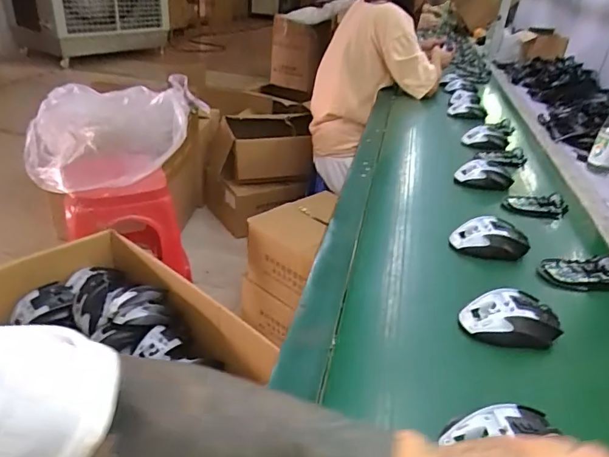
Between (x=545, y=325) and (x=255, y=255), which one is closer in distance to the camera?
(x=545, y=325)

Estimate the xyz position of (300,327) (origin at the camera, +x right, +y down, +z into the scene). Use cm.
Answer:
(-0.4, 11.1, 52.9)

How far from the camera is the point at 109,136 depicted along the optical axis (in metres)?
1.47

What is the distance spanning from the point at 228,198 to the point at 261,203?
228 millimetres

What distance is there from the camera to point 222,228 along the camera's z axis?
2148 millimetres

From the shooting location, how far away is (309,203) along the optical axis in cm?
155.7

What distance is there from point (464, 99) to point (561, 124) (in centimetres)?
28.5

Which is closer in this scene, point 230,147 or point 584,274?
point 584,274

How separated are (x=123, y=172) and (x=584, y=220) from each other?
1194mm

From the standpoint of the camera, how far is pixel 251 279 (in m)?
1.47

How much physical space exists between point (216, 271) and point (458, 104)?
110.0 cm

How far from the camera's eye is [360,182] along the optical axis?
0.92 meters

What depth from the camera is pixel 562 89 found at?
169.6 centimetres

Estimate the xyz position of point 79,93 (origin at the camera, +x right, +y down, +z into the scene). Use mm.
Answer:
(-810, -486, 1694)

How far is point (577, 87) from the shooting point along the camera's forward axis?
1.67 meters

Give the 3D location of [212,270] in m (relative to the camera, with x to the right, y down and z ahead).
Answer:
(-0.373, 0.169, 1.905)

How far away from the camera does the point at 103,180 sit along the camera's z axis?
1.38 meters

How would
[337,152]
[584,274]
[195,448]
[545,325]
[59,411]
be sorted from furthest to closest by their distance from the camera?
[337,152] → [584,274] → [545,325] → [195,448] → [59,411]

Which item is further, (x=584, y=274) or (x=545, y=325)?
(x=584, y=274)

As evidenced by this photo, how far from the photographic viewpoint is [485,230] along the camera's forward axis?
2.365 feet

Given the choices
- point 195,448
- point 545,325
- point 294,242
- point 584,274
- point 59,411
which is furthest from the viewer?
point 294,242

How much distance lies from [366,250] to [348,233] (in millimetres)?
41

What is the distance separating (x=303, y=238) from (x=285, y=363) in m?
0.85
